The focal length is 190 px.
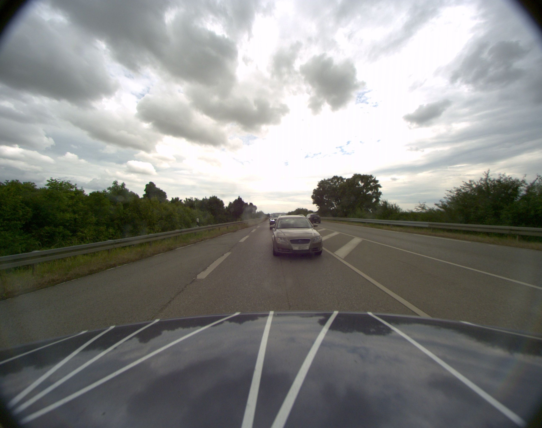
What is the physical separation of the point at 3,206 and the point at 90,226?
395 centimetres

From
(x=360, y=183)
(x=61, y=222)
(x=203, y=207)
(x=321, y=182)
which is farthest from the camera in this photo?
(x=203, y=207)

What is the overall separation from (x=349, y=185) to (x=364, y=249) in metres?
29.1

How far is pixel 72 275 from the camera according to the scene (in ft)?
17.6

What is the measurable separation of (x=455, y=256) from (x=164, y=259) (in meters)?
10.7

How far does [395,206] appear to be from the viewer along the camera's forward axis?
19.1 m

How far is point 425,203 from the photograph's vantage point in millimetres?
16072

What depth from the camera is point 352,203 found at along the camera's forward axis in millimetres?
38086

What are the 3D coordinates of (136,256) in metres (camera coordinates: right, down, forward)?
(-5.46, 1.63, 7.68)

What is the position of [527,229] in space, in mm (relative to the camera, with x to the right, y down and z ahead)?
(11387, 607, 8483)

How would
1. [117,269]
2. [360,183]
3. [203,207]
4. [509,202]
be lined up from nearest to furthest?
[117,269], [509,202], [360,183], [203,207]

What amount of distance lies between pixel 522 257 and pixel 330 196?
34.8m

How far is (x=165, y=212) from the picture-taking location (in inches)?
931

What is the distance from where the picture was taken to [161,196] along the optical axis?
102ft

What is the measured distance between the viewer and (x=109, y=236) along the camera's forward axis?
49.5ft

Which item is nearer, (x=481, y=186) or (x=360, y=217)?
(x=481, y=186)

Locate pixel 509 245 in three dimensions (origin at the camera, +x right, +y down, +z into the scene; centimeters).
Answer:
(973, 118, 780)

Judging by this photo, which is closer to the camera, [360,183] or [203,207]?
[360,183]

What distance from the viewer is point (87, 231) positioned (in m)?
13.9

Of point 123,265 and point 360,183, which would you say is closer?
point 123,265

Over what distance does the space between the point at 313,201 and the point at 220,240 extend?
3660 cm

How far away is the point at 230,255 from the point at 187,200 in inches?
2559

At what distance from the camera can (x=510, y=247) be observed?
289 inches
